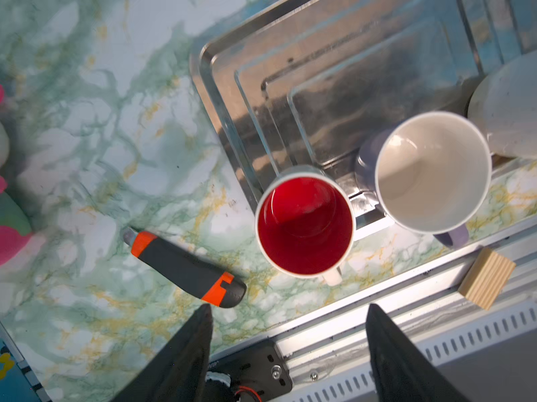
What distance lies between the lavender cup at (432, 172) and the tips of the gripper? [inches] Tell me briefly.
The gap is 8.3 in.
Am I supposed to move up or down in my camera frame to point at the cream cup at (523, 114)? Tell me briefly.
Looks like up.
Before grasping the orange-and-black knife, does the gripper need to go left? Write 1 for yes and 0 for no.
1
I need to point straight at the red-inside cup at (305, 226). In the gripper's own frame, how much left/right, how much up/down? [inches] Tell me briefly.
Shift 1.0 in right and 2.8 in down.
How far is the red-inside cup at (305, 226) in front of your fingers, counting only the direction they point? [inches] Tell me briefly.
Roughly 6.2 in ahead of the tips.
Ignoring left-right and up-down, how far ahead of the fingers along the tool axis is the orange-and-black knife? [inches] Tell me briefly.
5.4 in from the fingertips.
